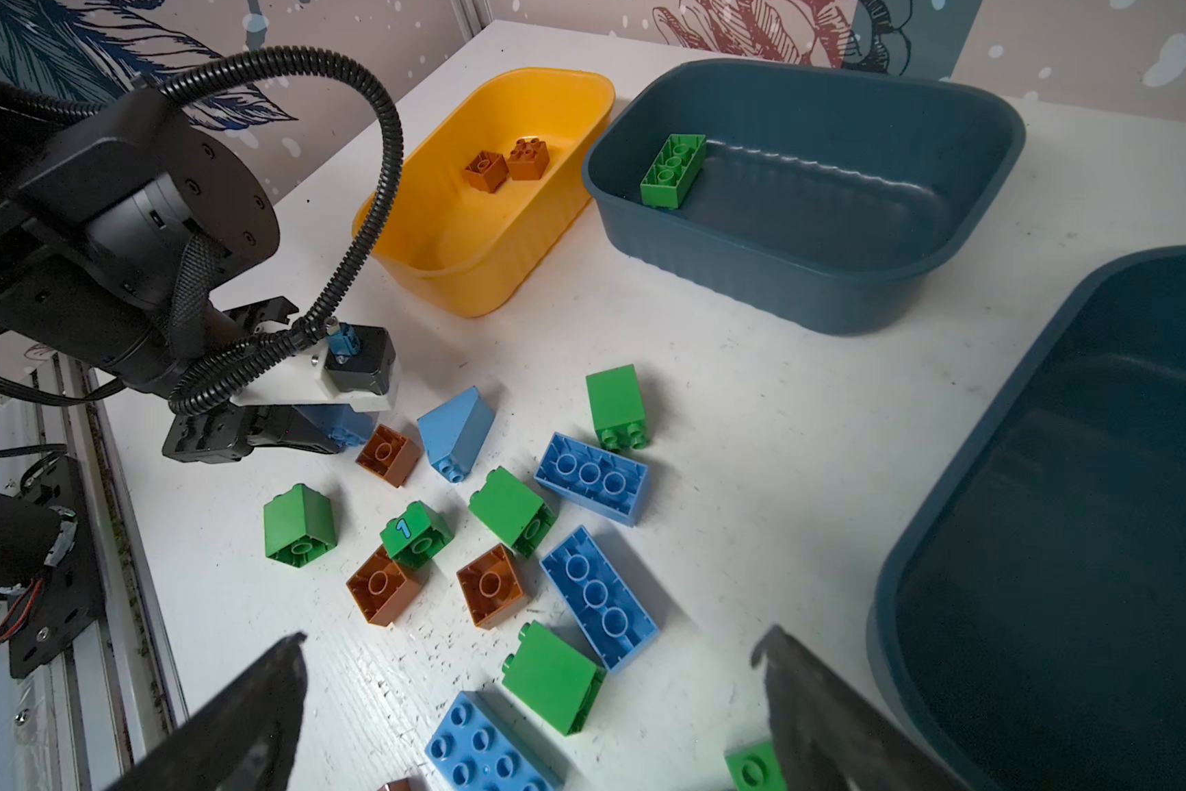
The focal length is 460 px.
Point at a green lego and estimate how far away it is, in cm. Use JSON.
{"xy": [299, 513], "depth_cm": 31.7}
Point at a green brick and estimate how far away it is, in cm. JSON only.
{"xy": [549, 676], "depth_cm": 22.4}
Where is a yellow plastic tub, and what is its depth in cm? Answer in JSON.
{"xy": [495, 248], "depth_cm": 34.3}
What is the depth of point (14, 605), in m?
0.37
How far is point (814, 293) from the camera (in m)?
0.27
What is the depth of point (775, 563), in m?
0.25
